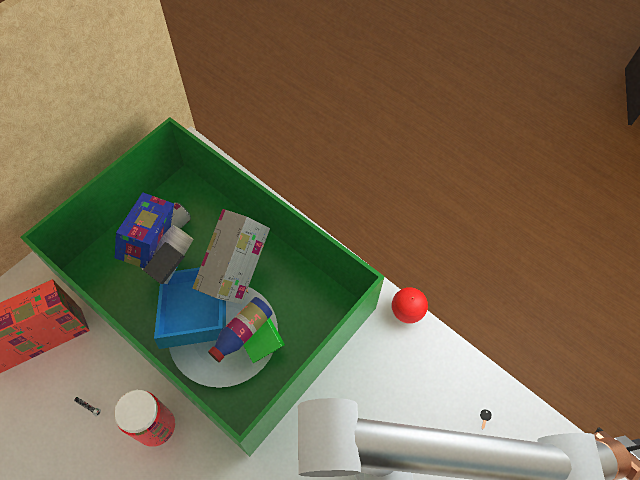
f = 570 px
Give me the range from the camera to the point at (x=571, y=141). Answer in a sentence.
=> The point at (x=571, y=141) has a depth from the camera of 226.0 cm.
Estimate the distance between the camera and the tray at pixel (x=187, y=312). Answer in a sentence.
=> Relative to the camera, the tray at pixel (x=187, y=312) sits at a depth of 119.1 cm.
Which sits closer to the camera, the point at (x=231, y=359) or the jar at pixel (x=144, y=418), in this frame? Answer in a sentence.
=> Between the point at (x=231, y=359) and the jar at pixel (x=144, y=418), the one more in the foreground is the jar at pixel (x=144, y=418).
